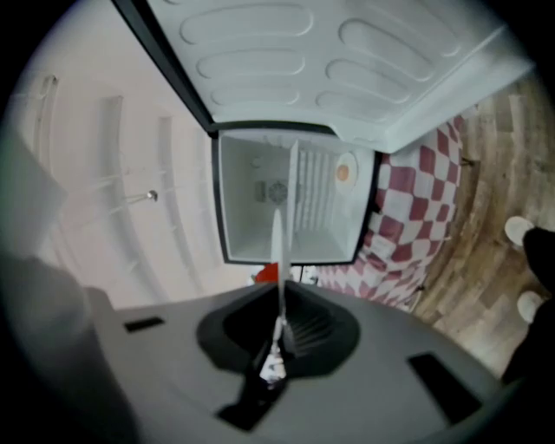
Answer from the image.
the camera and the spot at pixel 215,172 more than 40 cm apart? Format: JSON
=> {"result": false}
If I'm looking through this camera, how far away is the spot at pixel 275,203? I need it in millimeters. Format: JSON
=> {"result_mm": 542}
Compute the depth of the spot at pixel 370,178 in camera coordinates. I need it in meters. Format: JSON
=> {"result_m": 0.314}
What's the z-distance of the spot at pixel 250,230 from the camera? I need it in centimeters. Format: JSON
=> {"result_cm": 56.4}
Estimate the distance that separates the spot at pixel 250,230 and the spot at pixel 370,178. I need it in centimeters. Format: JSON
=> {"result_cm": 48.6}
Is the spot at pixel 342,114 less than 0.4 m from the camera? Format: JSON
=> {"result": true}
